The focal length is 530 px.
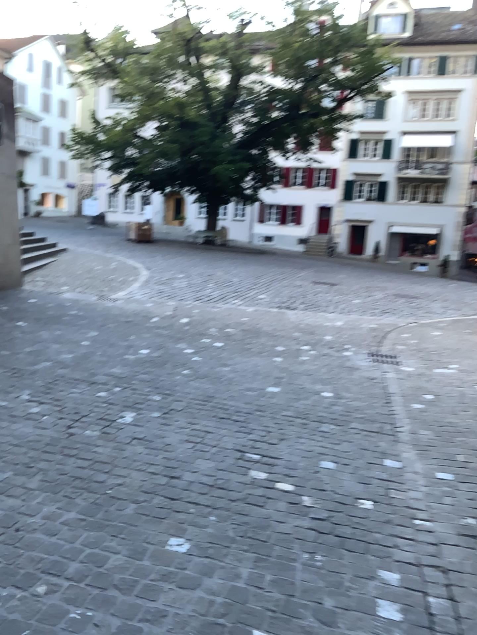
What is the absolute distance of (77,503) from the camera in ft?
8.32

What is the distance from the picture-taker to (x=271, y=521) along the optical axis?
256 cm

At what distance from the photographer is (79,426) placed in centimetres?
345

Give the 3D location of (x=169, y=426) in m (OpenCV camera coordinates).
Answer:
(-0.46, 0.78, 3.60)

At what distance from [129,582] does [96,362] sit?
9.88ft

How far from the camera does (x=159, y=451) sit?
10.5ft

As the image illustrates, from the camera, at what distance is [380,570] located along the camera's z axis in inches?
89.2

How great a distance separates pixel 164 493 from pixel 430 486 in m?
1.54

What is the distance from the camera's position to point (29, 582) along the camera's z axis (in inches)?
77.6

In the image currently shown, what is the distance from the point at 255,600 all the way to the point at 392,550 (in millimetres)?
777

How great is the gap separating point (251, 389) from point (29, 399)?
174 cm

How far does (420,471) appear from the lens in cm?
329

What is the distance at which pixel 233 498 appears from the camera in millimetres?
2725

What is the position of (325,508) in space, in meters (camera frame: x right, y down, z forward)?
(0.45, 1.01, 2.73)

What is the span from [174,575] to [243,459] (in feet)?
3.82

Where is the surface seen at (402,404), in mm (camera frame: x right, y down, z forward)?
(1409, 803, 4566)

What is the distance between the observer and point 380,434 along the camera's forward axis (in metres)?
3.85
